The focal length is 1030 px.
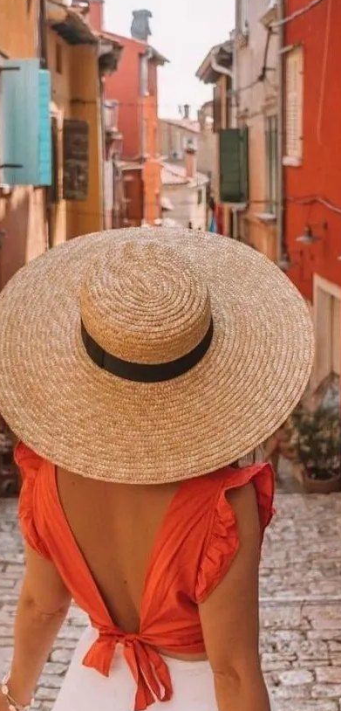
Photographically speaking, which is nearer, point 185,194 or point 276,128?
point 276,128

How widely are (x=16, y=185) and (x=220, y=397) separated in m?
10.8

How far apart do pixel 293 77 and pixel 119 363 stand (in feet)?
41.7

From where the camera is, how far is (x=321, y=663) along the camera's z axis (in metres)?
5.18

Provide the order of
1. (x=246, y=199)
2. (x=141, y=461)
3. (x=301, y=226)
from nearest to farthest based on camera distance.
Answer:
(x=141, y=461) < (x=301, y=226) < (x=246, y=199)

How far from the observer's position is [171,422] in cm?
203

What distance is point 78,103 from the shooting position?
20.6m

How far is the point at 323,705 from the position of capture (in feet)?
15.4

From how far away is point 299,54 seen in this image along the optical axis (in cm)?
1352

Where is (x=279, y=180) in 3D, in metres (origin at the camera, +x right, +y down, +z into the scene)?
(1.57, -2.52, 14.92)

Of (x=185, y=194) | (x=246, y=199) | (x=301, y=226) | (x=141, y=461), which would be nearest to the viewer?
(x=141, y=461)

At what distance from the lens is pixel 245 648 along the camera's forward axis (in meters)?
2.01

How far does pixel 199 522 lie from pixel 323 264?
10318mm

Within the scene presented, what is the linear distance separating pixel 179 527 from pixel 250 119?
695 inches

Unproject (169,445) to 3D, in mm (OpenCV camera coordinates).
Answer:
(-2, 175, 2008)

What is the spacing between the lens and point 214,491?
202 centimetres

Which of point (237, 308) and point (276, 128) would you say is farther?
point (276, 128)

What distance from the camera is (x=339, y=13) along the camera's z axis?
10931mm

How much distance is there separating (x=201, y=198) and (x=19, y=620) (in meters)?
44.3

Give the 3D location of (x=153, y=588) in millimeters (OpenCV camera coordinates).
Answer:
(-33, 464, 2065)

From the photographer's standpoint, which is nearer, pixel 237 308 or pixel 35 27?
pixel 237 308

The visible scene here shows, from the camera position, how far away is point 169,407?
6.66 ft

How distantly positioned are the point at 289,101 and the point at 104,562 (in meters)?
13.0
